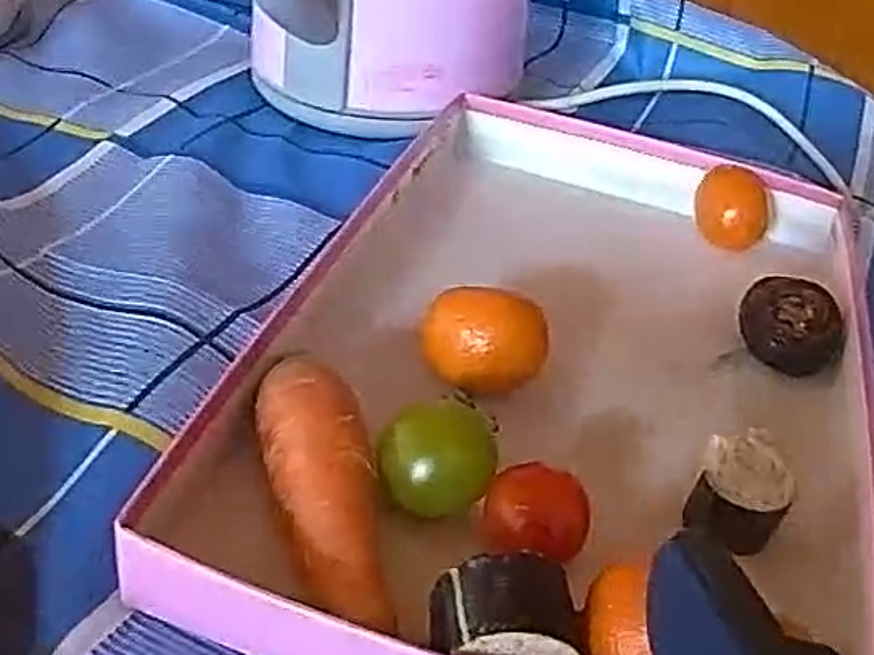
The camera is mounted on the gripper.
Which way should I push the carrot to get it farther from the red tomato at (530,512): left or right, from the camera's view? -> left
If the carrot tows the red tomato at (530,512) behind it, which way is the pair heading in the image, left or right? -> left
